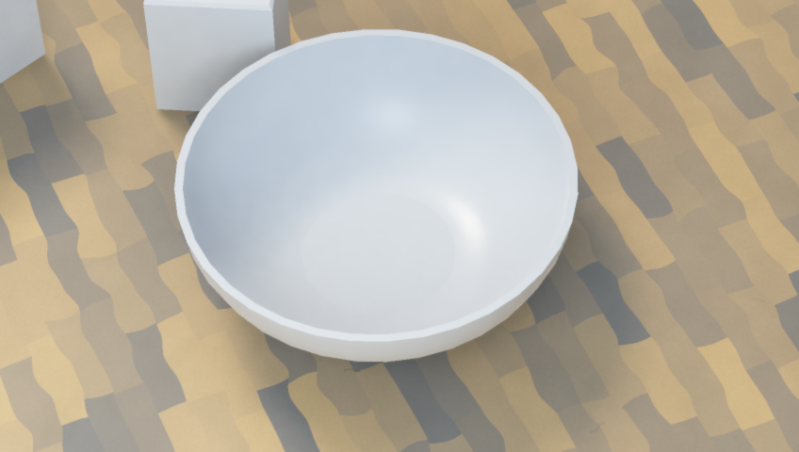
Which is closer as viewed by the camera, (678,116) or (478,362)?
(478,362)

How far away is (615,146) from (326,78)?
115 millimetres

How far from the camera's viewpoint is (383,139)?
40.02 inches

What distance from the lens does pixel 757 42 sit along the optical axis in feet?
3.48

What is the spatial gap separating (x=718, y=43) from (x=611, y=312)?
0.461ft

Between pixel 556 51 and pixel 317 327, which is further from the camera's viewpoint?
pixel 556 51

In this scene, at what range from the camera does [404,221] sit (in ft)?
3.28

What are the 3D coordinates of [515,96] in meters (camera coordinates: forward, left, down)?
(0.991, -0.043, -0.048)

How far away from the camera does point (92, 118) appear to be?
1040 millimetres

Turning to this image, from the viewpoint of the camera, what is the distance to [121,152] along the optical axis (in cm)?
102.9

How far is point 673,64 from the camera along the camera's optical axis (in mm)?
1053

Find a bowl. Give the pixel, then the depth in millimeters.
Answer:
(376, 193), 1009 millimeters

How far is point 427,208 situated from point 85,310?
5.25 inches

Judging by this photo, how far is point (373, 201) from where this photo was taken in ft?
3.30

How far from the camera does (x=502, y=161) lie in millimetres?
1000

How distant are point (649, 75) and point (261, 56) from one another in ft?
0.51

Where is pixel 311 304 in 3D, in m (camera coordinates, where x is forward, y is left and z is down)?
(0.977, 0.032, 0.029)
